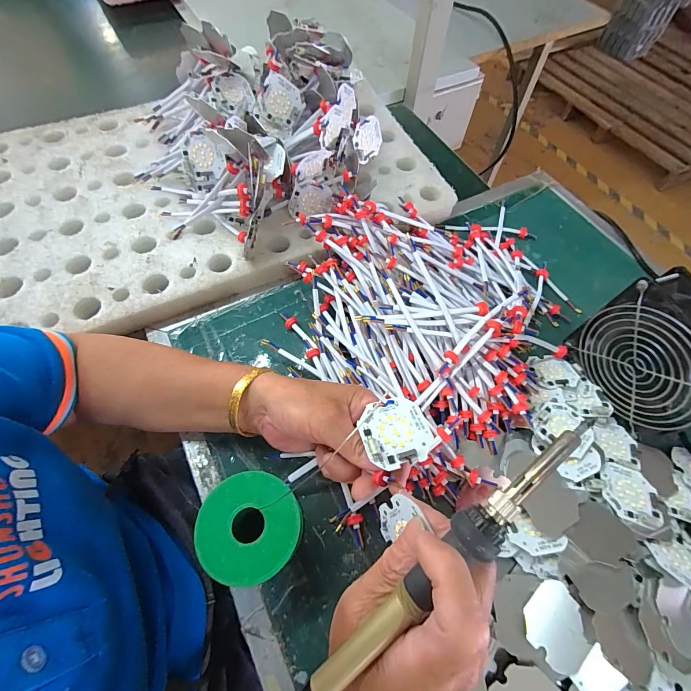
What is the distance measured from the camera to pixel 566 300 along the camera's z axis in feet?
1.361

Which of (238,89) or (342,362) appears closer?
(342,362)

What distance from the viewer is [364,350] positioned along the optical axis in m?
0.345

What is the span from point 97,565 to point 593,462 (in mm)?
393

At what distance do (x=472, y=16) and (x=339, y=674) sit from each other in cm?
112.9

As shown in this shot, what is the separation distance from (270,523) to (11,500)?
153mm

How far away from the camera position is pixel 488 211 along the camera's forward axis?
0.490m

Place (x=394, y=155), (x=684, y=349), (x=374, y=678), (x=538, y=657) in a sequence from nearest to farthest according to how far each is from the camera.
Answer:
(x=374, y=678) < (x=538, y=657) < (x=684, y=349) < (x=394, y=155)

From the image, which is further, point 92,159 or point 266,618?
point 92,159

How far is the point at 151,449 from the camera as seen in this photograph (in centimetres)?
49.8

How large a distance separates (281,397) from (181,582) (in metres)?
0.267

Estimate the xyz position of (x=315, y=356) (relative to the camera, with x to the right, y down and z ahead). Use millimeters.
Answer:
(-30, 11, 349)

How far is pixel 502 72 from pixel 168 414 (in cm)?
270.2

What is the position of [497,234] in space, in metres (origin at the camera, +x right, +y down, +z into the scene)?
(0.199, -0.145, 0.450)

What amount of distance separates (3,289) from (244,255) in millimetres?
255

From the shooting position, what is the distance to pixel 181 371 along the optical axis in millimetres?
285

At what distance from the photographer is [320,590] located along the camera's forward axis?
0.905ft

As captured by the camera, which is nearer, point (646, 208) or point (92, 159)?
point (92, 159)

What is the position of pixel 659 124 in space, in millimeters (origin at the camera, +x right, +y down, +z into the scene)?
(1603, -1128, 1761)

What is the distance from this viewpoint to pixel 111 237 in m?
0.400

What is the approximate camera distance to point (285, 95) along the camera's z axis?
404 millimetres

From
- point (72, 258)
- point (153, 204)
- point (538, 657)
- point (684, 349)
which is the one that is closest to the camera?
point (538, 657)

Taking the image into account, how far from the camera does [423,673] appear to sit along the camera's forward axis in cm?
14.2
